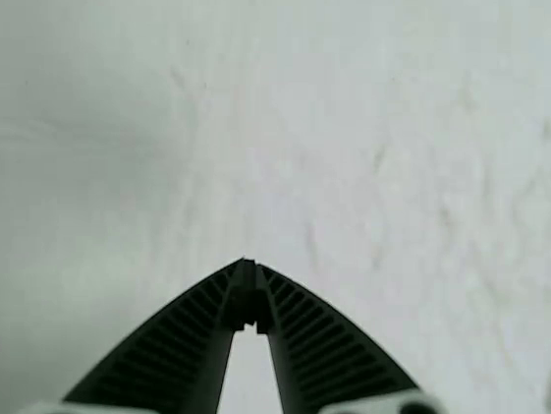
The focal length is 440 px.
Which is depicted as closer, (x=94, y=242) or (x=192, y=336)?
(x=192, y=336)

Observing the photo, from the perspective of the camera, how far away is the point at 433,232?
0.629 ft

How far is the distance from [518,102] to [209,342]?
166 millimetres

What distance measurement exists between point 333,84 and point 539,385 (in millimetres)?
158

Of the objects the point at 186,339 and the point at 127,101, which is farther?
the point at 127,101

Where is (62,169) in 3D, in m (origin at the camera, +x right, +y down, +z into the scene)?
(-0.095, -0.017, 0.199)

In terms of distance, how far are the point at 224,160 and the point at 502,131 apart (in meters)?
0.120

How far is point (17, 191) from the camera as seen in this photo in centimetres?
20.0

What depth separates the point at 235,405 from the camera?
19.7 centimetres

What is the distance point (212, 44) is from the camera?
19.4cm

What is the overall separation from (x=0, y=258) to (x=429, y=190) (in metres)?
0.193

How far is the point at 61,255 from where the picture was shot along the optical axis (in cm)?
19.9

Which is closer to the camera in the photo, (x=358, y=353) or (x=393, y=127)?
(x=358, y=353)

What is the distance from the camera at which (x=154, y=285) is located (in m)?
0.198

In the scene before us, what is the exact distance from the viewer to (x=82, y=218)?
19.9 centimetres

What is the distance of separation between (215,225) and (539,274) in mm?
141

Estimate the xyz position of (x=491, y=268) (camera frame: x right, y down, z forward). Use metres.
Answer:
(0.093, 0.027, 0.191)

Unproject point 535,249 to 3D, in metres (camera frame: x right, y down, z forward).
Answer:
(0.111, 0.018, 0.190)

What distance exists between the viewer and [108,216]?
0.198 meters

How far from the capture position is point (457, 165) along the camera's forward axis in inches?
7.50

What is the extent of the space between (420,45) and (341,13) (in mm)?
37
